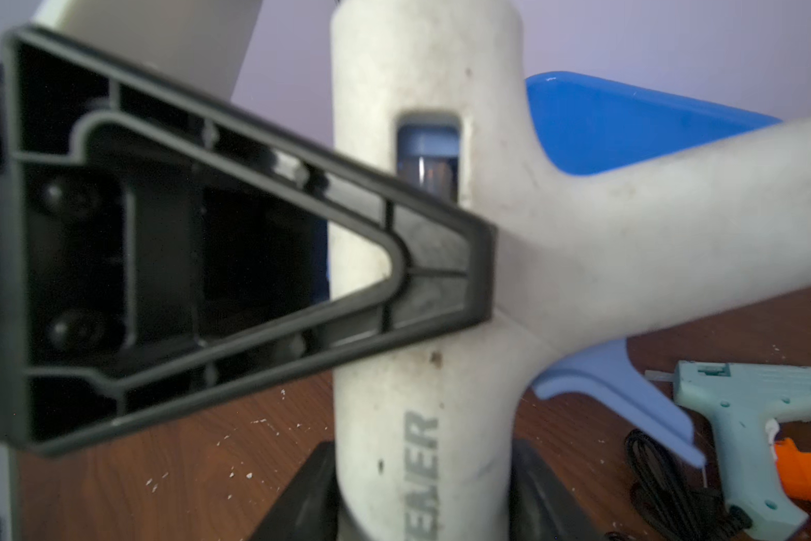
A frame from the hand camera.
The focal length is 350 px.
Test item: indicate whether the pale blue-green glue gun is located left or right of the gripper. Answer: Right.
Approach-axis distance from fingertips to the pale blue-green glue gun, please. Answer: 122 millimeters.
